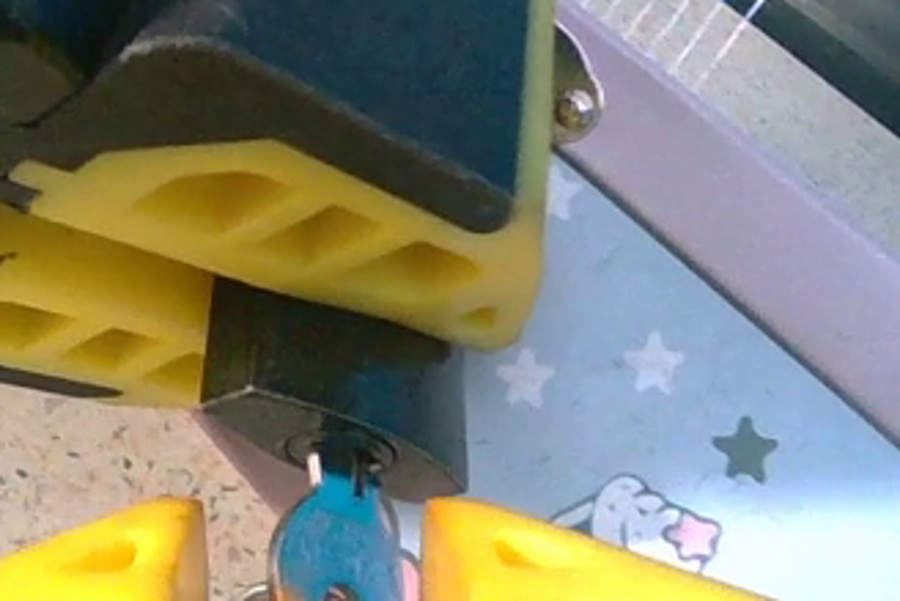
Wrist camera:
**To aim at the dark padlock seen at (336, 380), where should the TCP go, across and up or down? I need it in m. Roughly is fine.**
Adjust 0.00 m right and 0.01 m up.

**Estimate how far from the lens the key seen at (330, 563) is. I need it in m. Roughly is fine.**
The depth is 0.10 m.

